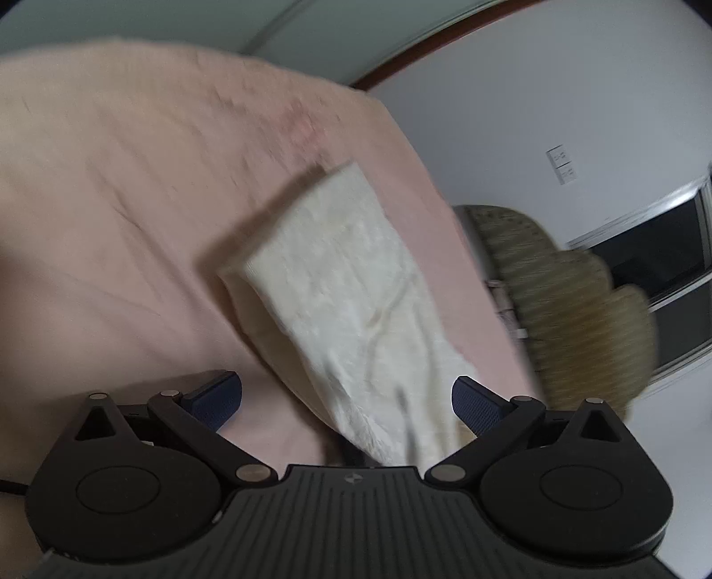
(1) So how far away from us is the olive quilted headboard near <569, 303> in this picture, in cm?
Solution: 143.3cm
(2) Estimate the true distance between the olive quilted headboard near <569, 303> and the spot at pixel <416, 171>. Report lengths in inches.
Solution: 51.1in
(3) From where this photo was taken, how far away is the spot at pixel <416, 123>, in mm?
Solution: 1390mm
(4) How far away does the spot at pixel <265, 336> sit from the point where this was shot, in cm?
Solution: 15.0cm
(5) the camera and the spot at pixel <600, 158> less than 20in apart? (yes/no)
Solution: no
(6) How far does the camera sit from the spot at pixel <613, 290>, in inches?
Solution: 52.2in
